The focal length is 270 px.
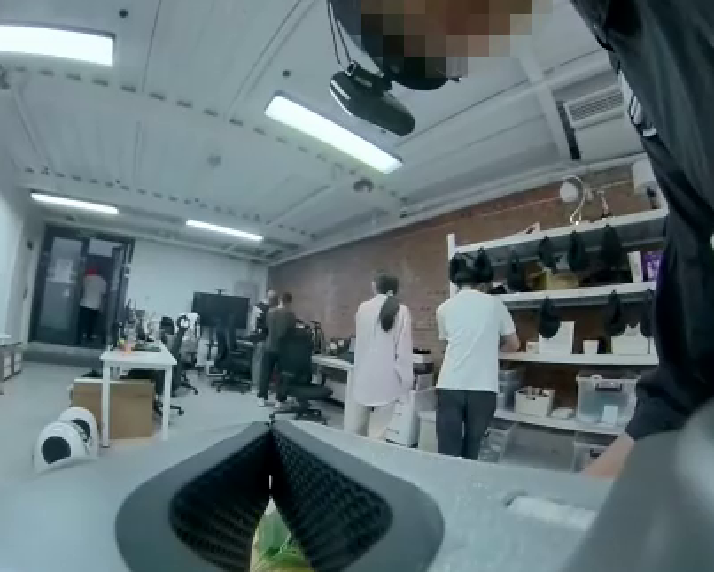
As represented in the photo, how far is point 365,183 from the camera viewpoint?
2.555 m

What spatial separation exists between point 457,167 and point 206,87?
102.00 inches

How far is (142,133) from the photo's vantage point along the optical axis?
1.851m

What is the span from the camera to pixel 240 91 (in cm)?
167.8

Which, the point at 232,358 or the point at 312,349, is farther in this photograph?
the point at 232,358

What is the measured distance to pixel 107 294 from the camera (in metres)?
3.544

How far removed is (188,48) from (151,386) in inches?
106.54

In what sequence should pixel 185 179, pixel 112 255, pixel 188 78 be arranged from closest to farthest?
1. pixel 188 78
2. pixel 185 179
3. pixel 112 255

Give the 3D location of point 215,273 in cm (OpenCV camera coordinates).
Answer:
(-282.1, -26.0, 485.9)

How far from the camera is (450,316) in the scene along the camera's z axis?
1.793m

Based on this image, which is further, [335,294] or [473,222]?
[335,294]

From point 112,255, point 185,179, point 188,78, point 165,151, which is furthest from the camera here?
point 112,255

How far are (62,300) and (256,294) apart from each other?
3.986 m

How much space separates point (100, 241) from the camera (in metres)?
3.478

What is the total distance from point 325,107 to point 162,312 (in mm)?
4496

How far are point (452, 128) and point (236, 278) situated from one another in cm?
463.3

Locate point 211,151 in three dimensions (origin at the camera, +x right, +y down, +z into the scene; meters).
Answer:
(-1.449, -1.465, 2.354)

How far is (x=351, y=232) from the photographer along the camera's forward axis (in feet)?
13.854

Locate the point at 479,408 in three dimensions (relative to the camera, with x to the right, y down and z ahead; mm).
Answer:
(771, 722, 1586)

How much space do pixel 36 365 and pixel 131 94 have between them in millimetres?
4483

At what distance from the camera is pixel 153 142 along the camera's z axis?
2.016 metres

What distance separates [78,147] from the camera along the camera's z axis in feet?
5.618

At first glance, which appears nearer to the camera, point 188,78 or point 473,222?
point 188,78
